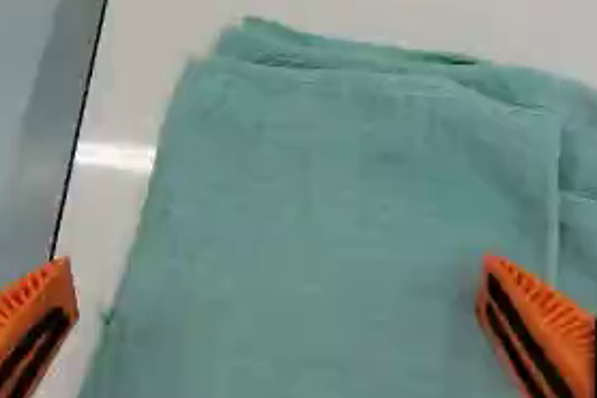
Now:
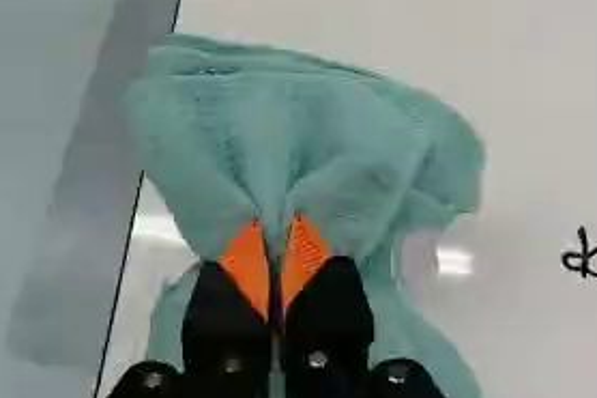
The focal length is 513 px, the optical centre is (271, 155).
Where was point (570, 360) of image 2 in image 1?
out of view
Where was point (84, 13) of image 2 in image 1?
out of view
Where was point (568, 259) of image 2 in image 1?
out of view
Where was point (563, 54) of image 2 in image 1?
out of view
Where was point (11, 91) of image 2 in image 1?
out of view
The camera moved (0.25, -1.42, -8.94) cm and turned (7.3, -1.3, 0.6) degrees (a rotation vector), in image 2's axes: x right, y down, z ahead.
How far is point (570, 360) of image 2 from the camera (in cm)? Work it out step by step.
Same point in image 1: out of view, so can't triangulate
Depth by eye ≈ 24.4 cm
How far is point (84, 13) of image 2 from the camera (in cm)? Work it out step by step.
Same point in image 1: out of view, so can't triangulate
Depth by eye ≈ 142.9 cm
